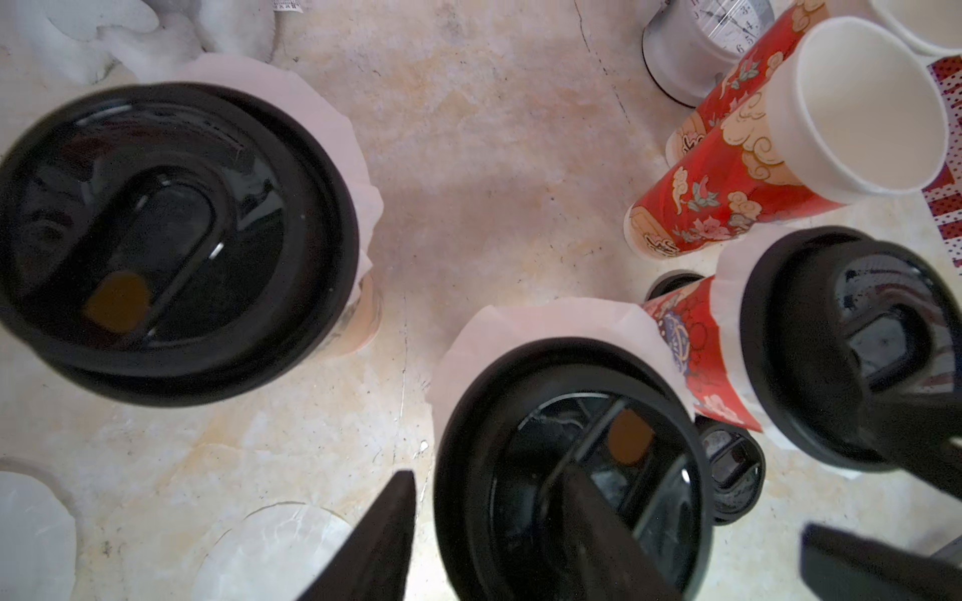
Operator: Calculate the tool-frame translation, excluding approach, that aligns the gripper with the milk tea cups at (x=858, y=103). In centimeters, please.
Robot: 20.3cm right, 9.3cm up
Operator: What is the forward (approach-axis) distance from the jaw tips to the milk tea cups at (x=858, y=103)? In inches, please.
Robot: 5.8in
